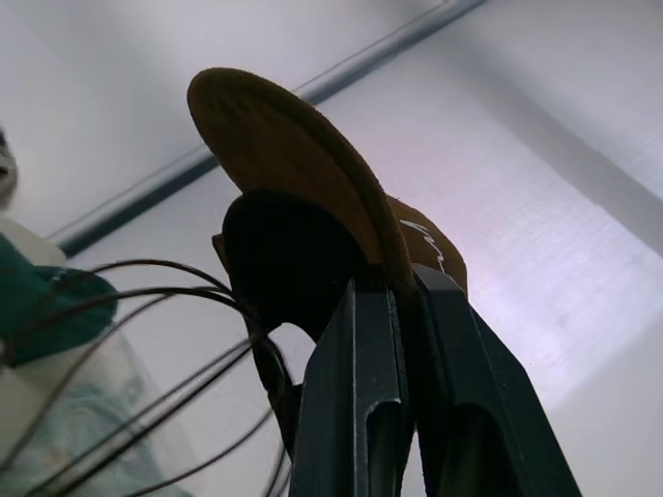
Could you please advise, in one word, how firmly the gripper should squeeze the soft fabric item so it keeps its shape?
Gently

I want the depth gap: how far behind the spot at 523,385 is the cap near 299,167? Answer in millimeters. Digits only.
42

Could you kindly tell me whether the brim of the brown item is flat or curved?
The brim is curved.

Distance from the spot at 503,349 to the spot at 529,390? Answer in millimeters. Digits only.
7

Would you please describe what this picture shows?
A dark gripper is holding a brown cap with white script-like markings, with curved dark wires and a teal object to the left and a pale surface behind.

